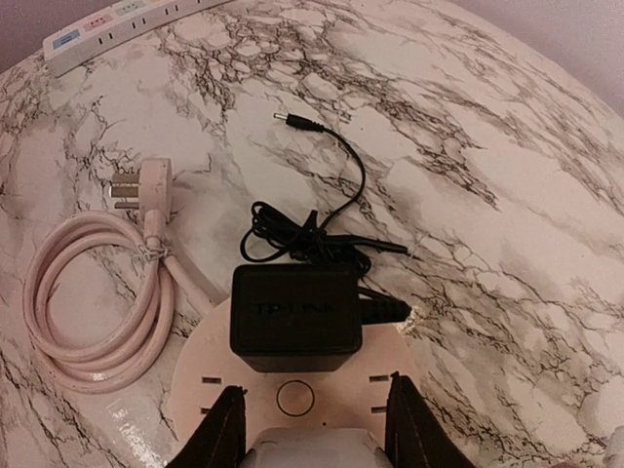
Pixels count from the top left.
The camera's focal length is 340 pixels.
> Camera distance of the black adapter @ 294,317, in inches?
3.4 in
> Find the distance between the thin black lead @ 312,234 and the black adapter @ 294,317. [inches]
3.4 in
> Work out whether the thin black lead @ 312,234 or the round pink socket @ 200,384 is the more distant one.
The thin black lead
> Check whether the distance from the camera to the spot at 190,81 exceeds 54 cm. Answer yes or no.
No
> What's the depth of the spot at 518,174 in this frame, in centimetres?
21.8 cm
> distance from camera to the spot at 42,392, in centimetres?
13.3 cm
